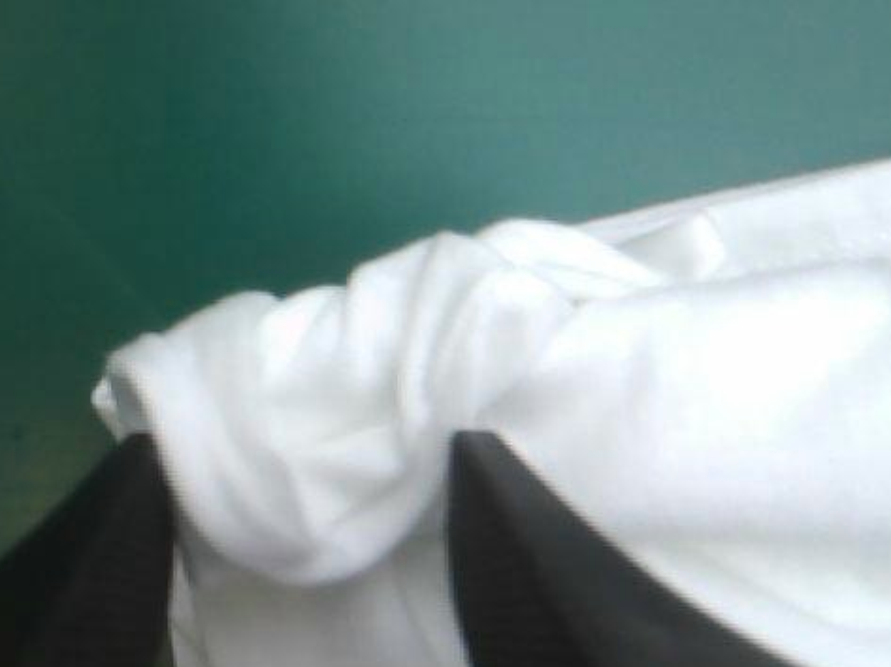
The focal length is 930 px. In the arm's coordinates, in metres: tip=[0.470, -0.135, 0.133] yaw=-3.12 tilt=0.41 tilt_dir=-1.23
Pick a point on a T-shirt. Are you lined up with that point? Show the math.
T-shirt: pixel (336, 432)
Where the gripper would land: (324, 491)
Gap right in the picture ≈ 0.001 m
Gap up in the picture ≈ 0.008 m
Picture right, in the arm's axes = (cos(yaw), sin(yaw)) = (cos(-3.12), sin(-3.12)) = (-1.000, -0.022)
Picture up, in the arm's axes = (-sin(yaw), cos(yaw)) = (0.022, -1.000)
Move = gap right * picture right + gap up * picture up = 0.001 * (-1.000, -0.022) + 0.008 * (0.022, -1.000) = (-0.001, -0.008) m
Target = tip + move = (0.470, -0.135) + (-0.001, -0.008) = (0.469, -0.143) m
Length of the move = sqrt((-0.001)^2 + (-0.008)^2) = 0.008 m
Lined up (within 0.02 m)? 0.008 < 0.02, so yes
